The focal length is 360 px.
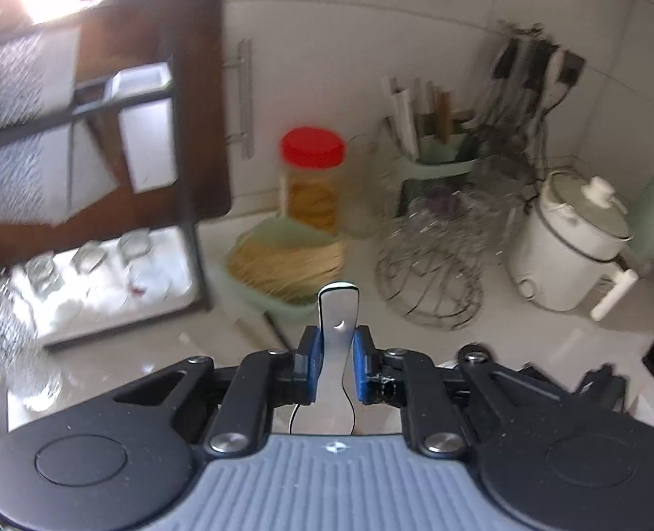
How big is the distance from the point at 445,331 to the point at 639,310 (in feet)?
1.637

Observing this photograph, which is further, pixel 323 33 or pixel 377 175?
pixel 377 175

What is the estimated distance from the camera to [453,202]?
18.51 inches

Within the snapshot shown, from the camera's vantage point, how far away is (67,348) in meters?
0.383

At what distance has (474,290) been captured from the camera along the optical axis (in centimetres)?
54.7

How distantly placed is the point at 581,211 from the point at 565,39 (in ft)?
1.675

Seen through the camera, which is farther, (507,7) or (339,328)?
(507,7)

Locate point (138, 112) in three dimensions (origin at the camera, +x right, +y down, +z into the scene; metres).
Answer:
(-0.161, -0.128, 0.260)

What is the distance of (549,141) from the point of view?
836 millimetres

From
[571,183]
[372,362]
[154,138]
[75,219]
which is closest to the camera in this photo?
[372,362]

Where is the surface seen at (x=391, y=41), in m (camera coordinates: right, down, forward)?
(0.097, -0.339, 0.472)

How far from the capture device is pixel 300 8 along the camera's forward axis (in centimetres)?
38.6

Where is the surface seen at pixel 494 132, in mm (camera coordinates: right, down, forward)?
(335, -264, 640)

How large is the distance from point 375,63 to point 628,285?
53.7cm

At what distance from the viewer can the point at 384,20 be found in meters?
0.440

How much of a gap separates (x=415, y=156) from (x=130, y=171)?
0.398m

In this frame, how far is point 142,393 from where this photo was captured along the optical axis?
0.077 meters

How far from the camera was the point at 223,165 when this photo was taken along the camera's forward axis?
438mm

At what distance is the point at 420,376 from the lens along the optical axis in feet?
0.294

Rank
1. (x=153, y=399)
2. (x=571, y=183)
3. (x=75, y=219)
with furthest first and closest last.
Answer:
(x=571, y=183) > (x=75, y=219) > (x=153, y=399)

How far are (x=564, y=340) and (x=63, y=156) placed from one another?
27.61 inches

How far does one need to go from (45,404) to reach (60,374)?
0.048 metres

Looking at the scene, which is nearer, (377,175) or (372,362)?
(372,362)
